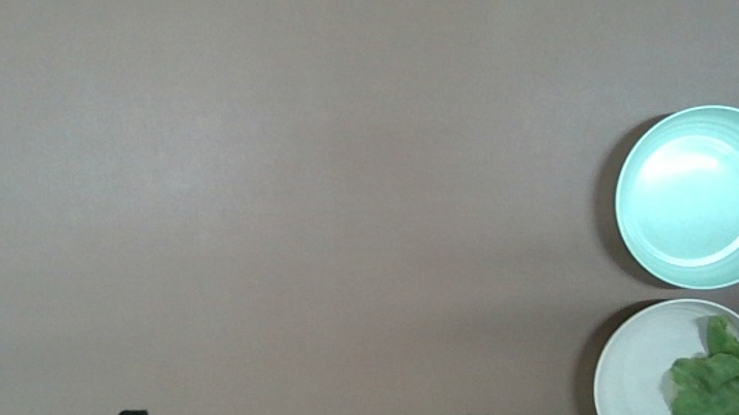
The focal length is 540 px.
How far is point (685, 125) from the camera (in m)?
0.58
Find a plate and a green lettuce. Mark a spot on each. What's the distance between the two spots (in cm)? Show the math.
Plate: pixel (699, 181), depth ≈ 59.0 cm
Green lettuce: pixel (723, 403), depth ≈ 59.8 cm
Gap in the image plane ≈ 25.0 cm
Depth gap = 59.8 - 59.0 = 0.8 cm
Straight-line distance = √(gap in the image plane² + depth gap²) = √(25.0² + 0.8²) = 25.0 cm
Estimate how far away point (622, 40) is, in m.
0.58
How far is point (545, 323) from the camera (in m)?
0.61
